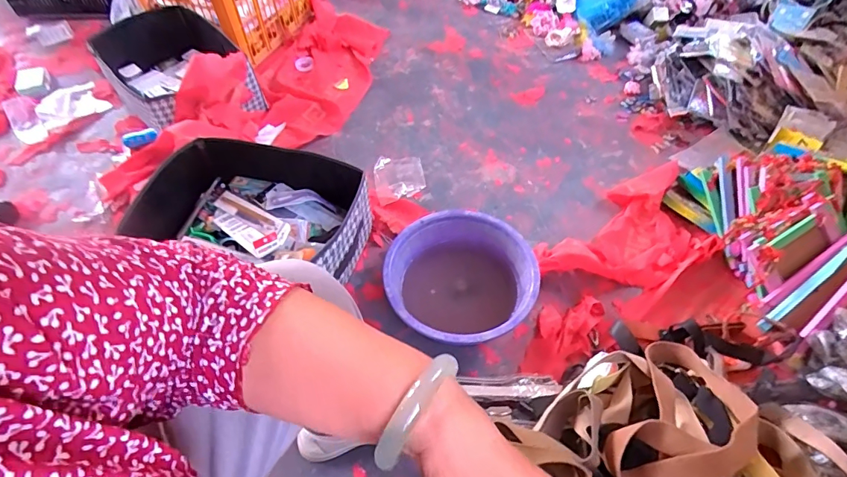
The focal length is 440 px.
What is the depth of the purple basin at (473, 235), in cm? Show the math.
Endpoints: (382, 276), (540, 276)
Physical size ≈ 32.2 cm
Size in pixels = 540 - 382 = 158 px
Depth = focal length * physical size / size in pixels = 440 * 32.2 / 158 = 89.7 cm
